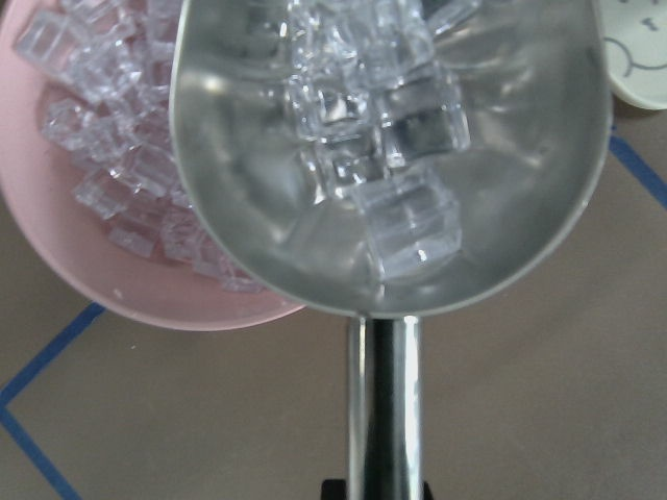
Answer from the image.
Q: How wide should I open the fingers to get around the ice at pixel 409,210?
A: 2.5 cm
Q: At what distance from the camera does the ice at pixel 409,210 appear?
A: 13.1 cm
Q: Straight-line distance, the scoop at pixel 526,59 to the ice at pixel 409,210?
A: 5.0 cm
